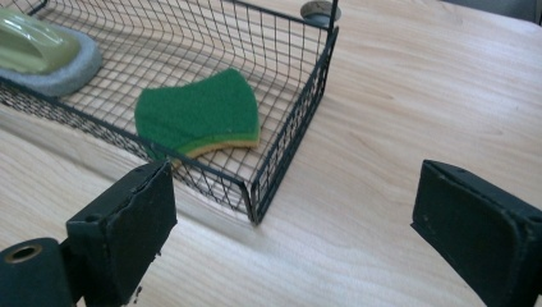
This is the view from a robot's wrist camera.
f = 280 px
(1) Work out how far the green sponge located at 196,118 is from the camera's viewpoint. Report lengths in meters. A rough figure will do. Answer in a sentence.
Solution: The green sponge located at 196,118 lies at roughly 0.23 m from the camera.
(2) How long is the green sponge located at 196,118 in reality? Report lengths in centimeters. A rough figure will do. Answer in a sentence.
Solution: The longest side of the green sponge located at 196,118 is approximately 10 cm.
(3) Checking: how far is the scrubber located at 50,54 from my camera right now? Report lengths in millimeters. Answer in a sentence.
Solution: The camera sees the scrubber located at 50,54 at a depth of 257 mm.
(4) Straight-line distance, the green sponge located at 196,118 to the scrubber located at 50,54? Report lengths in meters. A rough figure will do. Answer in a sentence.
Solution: The vector from the green sponge located at 196,118 to the scrubber located at 50,54 has a length of 0.16 m.
